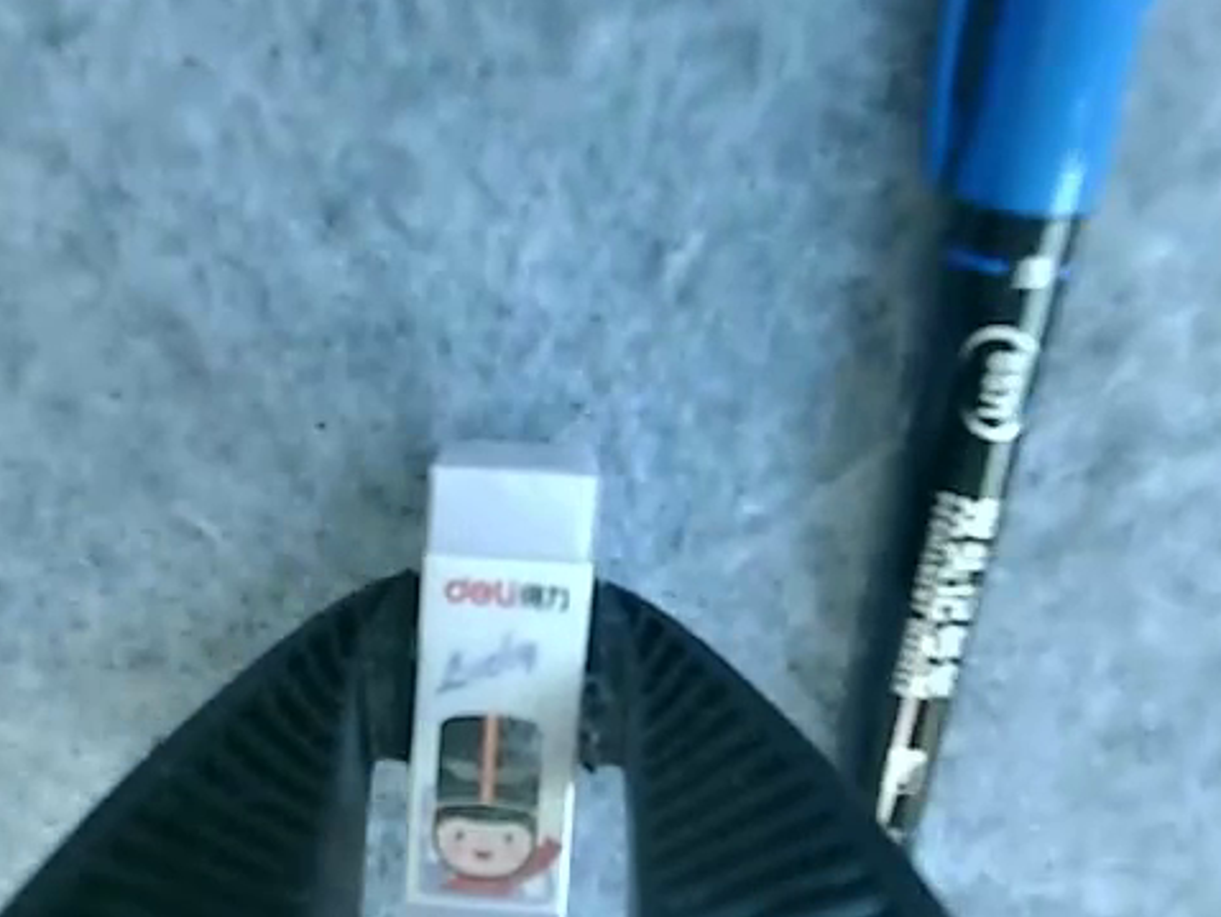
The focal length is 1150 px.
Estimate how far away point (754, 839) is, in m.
0.088
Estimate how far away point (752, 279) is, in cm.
11.3
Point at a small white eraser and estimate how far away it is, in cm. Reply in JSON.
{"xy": [507, 662], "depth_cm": 10.9}
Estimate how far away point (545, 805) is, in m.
0.111
